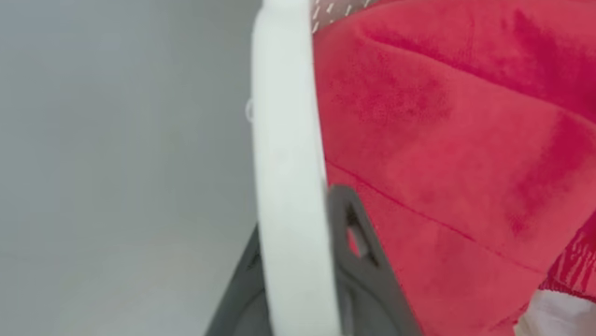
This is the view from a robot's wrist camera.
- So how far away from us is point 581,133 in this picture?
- 5.4 inches
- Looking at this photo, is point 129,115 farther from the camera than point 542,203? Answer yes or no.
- Yes
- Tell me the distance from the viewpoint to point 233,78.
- 9.1 inches
